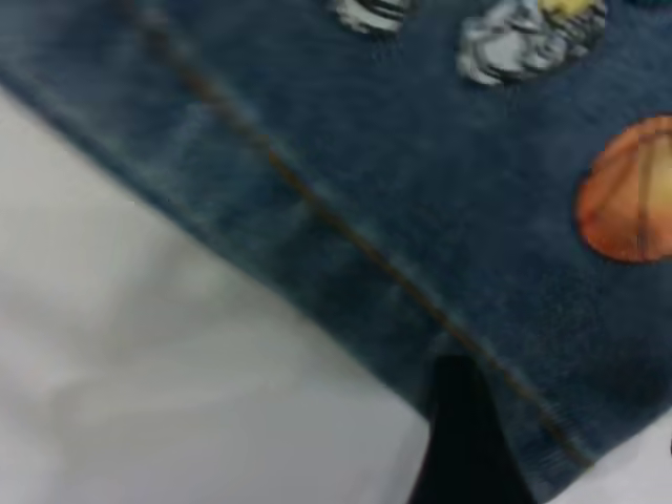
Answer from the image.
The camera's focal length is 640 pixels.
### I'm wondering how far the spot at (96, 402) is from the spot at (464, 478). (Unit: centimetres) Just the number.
9

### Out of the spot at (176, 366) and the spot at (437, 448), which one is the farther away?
spot at (176, 366)

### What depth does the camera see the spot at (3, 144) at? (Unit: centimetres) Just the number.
12

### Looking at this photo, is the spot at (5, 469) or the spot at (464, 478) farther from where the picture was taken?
spot at (5, 469)

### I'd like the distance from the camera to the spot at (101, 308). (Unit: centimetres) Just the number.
13

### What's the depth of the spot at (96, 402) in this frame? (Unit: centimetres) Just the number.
14

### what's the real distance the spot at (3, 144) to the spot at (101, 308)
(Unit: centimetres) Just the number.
4

